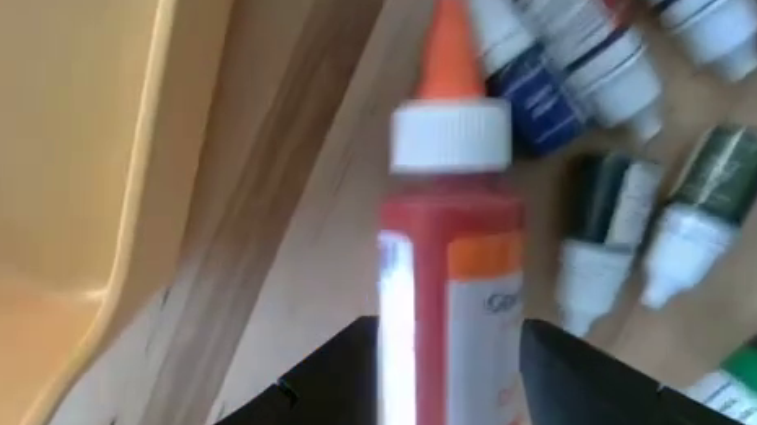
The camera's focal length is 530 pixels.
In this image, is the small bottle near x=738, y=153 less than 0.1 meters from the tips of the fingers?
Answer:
yes
